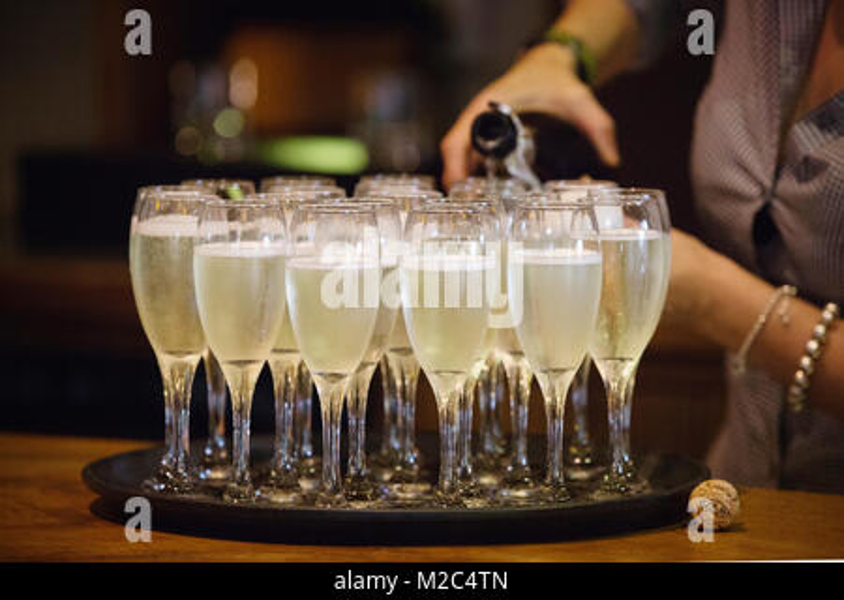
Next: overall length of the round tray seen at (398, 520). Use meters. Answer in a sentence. Taking its longest dimension, the round tray seen at (398, 520) measures about 0.33m.
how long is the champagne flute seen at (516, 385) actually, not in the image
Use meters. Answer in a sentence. In the real world, the longest dimension of the champagne flute seen at (516, 385) is about 0.19m.
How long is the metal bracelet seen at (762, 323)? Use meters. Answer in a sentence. From one end to the other, the metal bracelet seen at (762, 323) is roughly 0.07m.
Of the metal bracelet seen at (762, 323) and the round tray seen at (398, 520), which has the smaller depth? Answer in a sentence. Between the metal bracelet seen at (762, 323) and the round tray seen at (398, 520), the lens is nearest to the round tray.
